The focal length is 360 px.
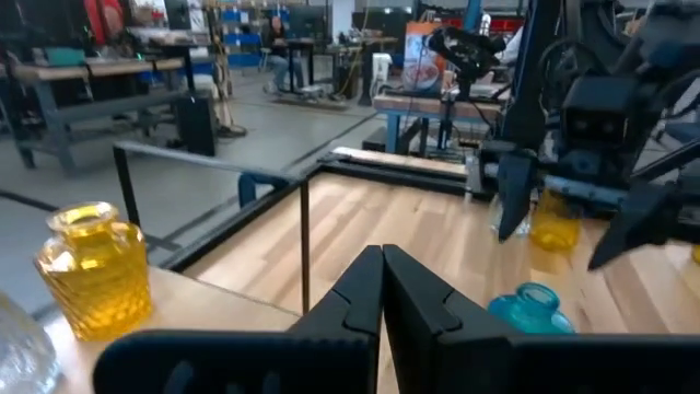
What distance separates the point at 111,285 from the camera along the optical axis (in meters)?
0.28

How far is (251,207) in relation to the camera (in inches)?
22.99

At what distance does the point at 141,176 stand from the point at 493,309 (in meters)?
3.39

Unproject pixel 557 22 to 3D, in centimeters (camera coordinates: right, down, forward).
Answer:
(30.2, -26.1, 51.6)

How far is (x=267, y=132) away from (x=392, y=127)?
113.66 inches

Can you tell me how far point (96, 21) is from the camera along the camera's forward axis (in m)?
3.65

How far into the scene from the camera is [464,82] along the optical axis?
5.622 feet

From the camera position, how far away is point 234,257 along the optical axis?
0.48 meters

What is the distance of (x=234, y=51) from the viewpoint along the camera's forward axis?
17.457ft

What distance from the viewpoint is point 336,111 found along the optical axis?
532.1cm

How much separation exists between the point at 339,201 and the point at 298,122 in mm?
4445

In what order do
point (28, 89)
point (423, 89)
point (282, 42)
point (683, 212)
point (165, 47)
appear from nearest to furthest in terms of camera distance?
point (683, 212) → point (423, 89) → point (28, 89) → point (165, 47) → point (282, 42)

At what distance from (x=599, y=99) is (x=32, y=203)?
133.29 inches

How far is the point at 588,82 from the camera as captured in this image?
282 mm

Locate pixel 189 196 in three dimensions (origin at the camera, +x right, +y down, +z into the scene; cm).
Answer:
(-125.0, -2.8, 271.5)

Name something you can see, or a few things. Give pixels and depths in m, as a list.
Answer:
- amber vase (97, 268): 0.267 m

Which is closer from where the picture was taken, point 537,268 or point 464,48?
point 537,268

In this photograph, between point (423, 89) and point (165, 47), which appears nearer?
point (423, 89)
